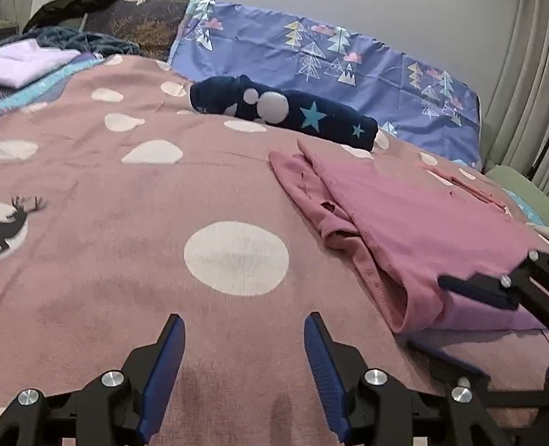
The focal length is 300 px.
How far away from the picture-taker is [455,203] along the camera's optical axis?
439 mm

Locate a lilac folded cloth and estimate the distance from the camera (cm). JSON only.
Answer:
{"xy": [19, 63], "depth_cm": 44.4}

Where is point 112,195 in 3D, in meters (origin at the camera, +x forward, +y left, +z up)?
(0.219, 0.130, 0.024)

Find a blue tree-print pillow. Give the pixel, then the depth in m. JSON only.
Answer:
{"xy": [323, 68], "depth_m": 1.116}

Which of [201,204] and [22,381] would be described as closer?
[22,381]

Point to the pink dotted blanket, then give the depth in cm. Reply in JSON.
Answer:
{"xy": [152, 201], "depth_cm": 22.2}

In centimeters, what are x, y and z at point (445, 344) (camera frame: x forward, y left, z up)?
(17.2, -12.0, -8.1)

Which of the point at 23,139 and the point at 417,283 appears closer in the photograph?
the point at 417,283

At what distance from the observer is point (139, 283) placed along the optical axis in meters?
0.152

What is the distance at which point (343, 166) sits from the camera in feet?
1.303

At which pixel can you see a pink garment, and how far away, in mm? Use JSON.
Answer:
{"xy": [411, 230], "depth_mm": 277}

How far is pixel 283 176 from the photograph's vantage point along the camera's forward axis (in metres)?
0.309

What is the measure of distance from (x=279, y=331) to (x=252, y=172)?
19.3 cm

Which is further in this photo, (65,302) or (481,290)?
(481,290)

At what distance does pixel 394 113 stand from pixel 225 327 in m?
1.296

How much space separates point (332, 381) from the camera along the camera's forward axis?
0.079 m

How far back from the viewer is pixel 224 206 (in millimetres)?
238

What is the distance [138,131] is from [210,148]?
0.118 meters

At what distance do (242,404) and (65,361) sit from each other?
0.273 ft

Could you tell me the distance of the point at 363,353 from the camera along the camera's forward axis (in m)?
0.152

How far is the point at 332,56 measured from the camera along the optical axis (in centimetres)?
111.5
